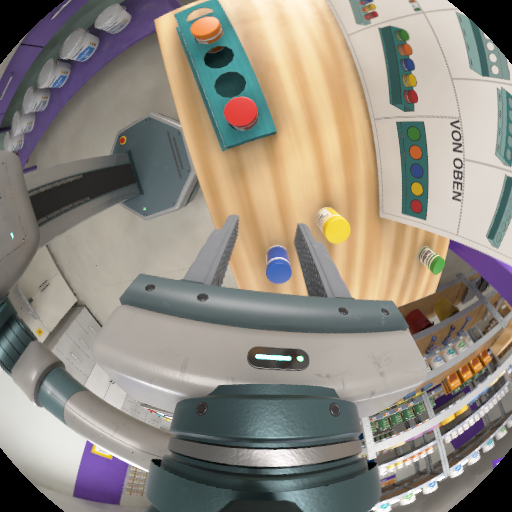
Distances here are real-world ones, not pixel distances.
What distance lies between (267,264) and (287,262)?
0.099 feet

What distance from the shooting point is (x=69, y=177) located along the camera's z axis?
40.4cm

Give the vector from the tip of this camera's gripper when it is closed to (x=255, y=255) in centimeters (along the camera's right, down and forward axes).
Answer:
(-1.3, 2.8, 12.1)

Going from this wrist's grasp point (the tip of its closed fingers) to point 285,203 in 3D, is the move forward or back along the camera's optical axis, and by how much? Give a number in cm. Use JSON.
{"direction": "forward", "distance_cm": 7.4}

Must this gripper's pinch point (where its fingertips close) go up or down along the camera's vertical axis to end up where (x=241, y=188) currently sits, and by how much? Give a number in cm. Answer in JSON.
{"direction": "up", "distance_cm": 7.0}

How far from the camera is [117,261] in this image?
4.572 feet

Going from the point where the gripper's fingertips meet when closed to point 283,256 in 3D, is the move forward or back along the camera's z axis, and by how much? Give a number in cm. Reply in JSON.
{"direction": "forward", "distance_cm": 7.7}

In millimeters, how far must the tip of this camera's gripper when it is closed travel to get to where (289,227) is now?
103

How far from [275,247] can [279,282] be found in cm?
5.9

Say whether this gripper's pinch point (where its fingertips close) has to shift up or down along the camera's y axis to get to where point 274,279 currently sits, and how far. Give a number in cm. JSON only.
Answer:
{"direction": "down", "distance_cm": 6.3}

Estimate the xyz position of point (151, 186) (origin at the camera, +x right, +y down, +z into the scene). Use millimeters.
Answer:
(-529, -352, 833)

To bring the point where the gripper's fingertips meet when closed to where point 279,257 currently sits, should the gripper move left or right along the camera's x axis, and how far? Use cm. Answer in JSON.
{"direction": "right", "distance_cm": 2.2}

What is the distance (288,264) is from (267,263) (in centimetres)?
3.3

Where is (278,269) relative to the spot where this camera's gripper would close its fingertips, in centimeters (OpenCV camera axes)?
(1.9, 4.8, 6.4)

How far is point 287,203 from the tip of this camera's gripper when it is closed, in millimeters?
96

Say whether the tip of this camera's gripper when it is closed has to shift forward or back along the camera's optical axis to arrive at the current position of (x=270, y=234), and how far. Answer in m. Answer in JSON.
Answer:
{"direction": "forward", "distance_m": 0.100}

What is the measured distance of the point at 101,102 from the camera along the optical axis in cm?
73.8

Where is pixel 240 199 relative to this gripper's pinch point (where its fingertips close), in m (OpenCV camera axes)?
(-0.035, -0.056, 0.074)

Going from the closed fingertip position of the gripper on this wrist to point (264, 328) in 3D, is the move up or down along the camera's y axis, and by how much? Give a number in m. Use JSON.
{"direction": "down", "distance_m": 0.055}

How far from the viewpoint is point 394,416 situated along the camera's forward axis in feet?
5.132
